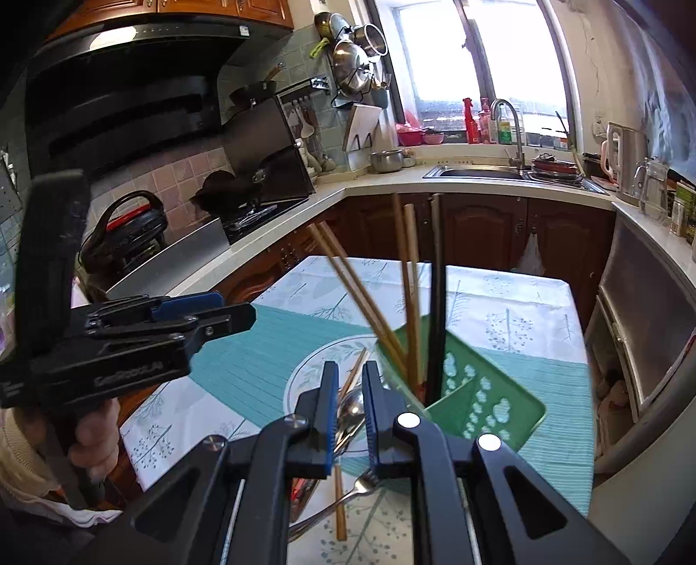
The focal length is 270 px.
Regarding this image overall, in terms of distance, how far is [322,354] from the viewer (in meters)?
0.396

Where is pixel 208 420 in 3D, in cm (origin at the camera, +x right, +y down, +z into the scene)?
(-20.5, 17.7, 31.9)

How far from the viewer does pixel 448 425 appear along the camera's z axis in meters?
0.188

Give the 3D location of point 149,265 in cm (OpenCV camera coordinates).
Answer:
(-41.6, -6.9, 43.6)

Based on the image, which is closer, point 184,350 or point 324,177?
point 184,350

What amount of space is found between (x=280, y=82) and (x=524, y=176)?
1.152 meters

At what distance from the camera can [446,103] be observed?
3.716ft

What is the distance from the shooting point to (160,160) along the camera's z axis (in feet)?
2.437

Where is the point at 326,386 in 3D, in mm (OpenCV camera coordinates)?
(-9, 35, 103)

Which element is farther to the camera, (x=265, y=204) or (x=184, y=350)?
(x=265, y=204)

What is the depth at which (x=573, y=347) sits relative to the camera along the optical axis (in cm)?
28.5

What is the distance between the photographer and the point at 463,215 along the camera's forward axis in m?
0.844

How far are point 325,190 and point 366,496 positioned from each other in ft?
3.335

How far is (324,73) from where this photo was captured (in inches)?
32.79

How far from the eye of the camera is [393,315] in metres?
0.442

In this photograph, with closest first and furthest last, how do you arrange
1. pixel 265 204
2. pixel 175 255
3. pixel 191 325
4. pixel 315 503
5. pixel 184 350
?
pixel 184 350
pixel 191 325
pixel 315 503
pixel 175 255
pixel 265 204

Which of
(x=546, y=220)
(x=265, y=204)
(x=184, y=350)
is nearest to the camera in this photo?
(x=184, y=350)

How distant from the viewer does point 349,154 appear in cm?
104.8

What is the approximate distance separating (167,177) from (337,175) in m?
0.745

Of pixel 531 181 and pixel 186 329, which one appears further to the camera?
pixel 531 181

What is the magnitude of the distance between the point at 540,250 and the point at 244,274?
3.144ft

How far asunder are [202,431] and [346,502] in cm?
22.8

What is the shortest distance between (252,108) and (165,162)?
16.14 inches
